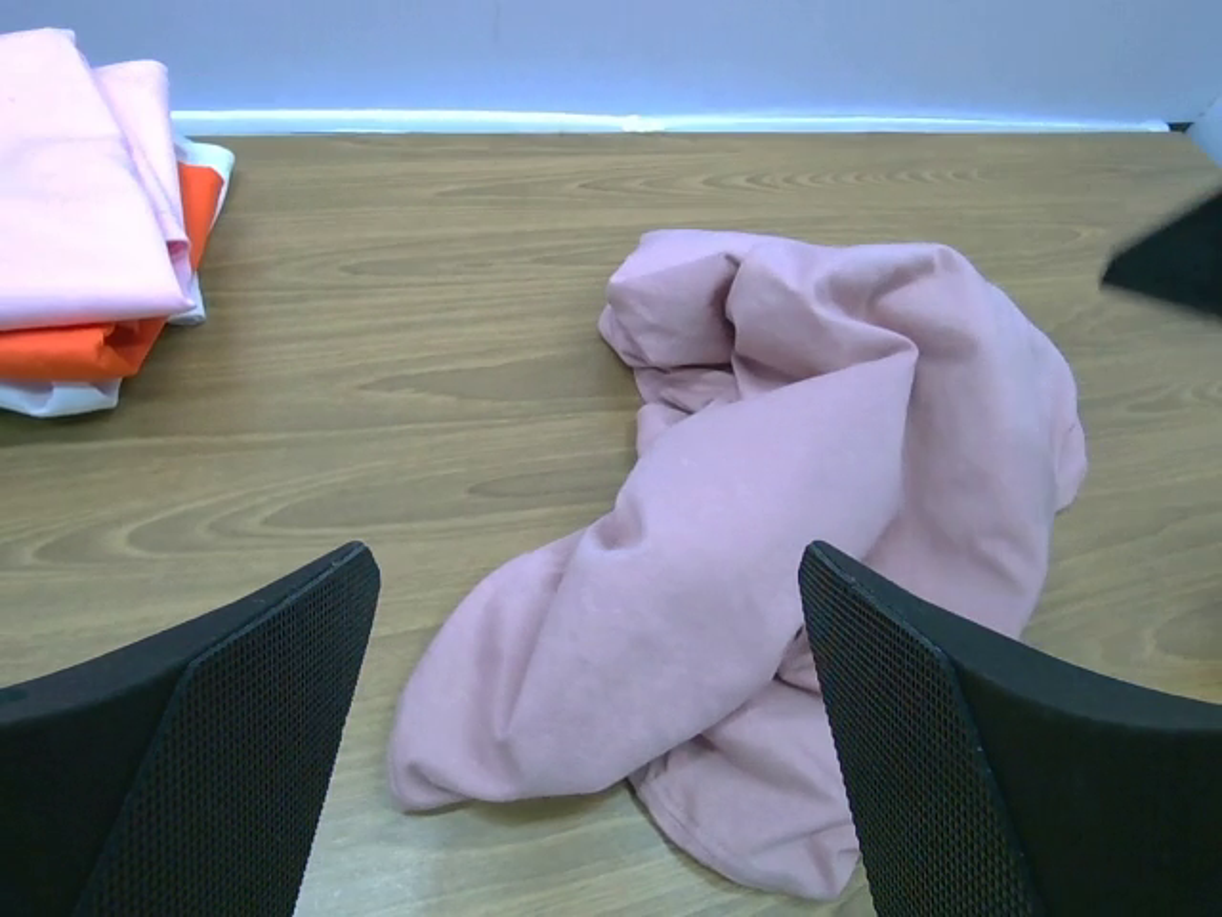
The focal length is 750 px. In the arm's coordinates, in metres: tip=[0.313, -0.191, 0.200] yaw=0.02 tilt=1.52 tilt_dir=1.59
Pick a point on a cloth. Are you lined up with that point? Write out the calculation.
Cloth: at (860, 400)
Going straight down, the gripper lands at: (541, 768)
Offset right in the image ≈ 0.127 m
Offset up in the image ≈ 0.145 m
Image right, in the arm's axes = (cos(yaw), sin(yaw)) = (cos(0.02), sin(0.02)) = (1.000, 0.020)
Image up, in the arm's axes = (-sin(yaw), cos(yaw)) = (-0.020, 1.000)
Move = offset right * image right + offset up * image up = 0.127 * (1.000, 0.020) + 0.145 * (-0.020, 1.000) = (0.124, 0.148) m
Goal = tip + move = (0.313, -0.191) + (0.124, 0.148) = (0.437, -0.043) m
Length of the move = sqrt(0.124^2 + 0.148^2) = 0.193 m
Lined up (within 0.02 m)? 0.193 >= 0.02, so no
